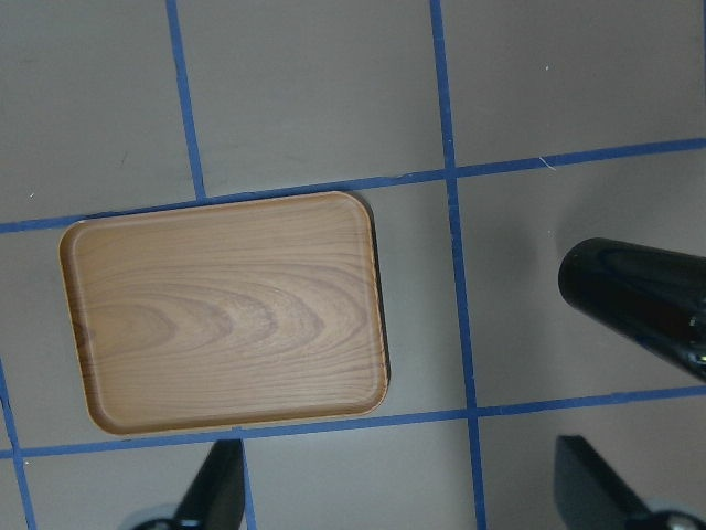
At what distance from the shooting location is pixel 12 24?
48.9 centimetres

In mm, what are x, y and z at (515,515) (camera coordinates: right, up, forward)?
(167, -259, 533)

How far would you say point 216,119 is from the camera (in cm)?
49.3

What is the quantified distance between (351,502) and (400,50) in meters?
0.46

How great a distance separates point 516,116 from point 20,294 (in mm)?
525

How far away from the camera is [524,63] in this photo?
474mm

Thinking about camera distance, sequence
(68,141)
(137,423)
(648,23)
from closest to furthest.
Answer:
(648,23), (68,141), (137,423)

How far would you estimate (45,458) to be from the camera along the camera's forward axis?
547mm

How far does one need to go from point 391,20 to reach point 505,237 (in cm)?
23.1

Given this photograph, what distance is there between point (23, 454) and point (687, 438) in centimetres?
69.4

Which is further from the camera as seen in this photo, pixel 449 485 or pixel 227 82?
pixel 449 485

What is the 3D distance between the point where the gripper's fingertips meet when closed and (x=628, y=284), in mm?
252

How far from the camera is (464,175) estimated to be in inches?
19.26

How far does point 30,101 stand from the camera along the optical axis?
498 millimetres

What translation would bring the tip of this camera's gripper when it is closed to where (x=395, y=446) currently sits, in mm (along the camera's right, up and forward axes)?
(28, -128, 368)

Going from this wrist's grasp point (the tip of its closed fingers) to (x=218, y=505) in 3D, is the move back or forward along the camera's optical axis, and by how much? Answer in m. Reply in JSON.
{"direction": "back", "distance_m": 0.037}

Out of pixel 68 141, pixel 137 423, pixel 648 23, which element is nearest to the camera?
pixel 648 23

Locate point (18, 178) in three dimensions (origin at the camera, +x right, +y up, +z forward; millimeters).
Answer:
(-336, 88, 508)

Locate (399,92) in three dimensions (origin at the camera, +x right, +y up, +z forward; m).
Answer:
(0.041, 0.164, 0.482)

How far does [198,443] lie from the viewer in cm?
53.7

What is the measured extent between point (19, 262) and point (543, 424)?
55.7 cm

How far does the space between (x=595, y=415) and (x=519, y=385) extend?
0.08 metres

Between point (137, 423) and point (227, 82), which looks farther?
point (137, 423)

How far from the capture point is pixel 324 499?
0.54 m

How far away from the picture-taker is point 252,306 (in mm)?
514

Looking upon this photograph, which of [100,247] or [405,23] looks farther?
[100,247]

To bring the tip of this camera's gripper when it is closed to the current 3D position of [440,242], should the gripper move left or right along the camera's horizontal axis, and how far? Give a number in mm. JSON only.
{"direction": "right", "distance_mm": 70}
